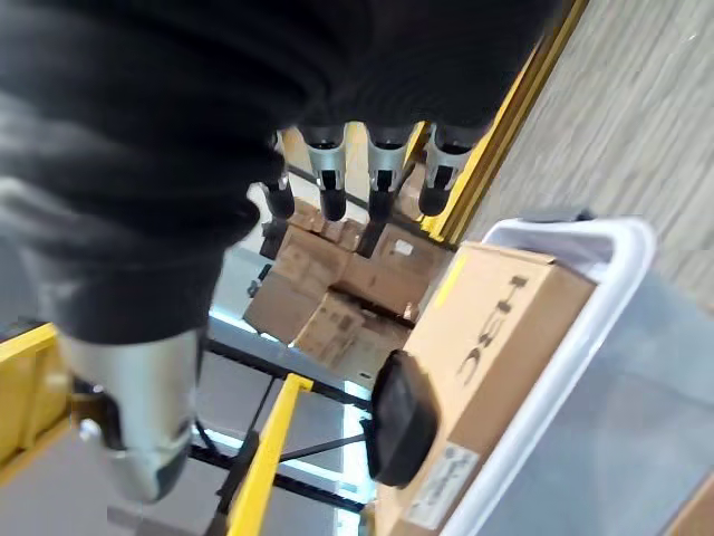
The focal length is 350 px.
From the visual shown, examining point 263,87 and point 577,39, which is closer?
point 263,87

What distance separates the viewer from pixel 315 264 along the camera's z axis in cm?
192.0

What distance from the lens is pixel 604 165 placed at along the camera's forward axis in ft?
3.493

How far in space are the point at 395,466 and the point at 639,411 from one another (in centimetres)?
28.7

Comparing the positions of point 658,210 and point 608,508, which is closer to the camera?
point 608,508

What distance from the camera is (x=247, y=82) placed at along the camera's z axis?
0.061 metres

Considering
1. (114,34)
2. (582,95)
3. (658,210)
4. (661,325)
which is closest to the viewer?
(114,34)

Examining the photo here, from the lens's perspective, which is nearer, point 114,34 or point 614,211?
point 114,34

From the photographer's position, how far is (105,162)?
0.061 metres

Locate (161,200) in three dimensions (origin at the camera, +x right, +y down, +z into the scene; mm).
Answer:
(-34, -16, 68)

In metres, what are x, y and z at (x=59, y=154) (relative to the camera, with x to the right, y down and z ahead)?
(-0.048, -0.022, 0.060)

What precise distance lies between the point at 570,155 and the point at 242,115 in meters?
1.506

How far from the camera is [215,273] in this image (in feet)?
0.374

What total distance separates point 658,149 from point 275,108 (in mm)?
1202

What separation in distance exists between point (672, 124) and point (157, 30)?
1.247 m

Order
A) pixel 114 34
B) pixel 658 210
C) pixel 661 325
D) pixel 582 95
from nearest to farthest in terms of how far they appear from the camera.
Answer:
pixel 114 34
pixel 661 325
pixel 658 210
pixel 582 95

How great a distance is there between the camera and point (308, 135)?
0.586ft

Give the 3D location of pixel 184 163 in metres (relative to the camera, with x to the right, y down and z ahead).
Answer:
(-0.028, -0.022, 0.064)

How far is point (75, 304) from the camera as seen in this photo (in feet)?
0.252

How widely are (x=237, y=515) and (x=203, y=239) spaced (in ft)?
2.420

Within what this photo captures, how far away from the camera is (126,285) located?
7.6cm

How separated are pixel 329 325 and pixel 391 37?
5.314ft

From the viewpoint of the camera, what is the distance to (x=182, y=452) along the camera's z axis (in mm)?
158
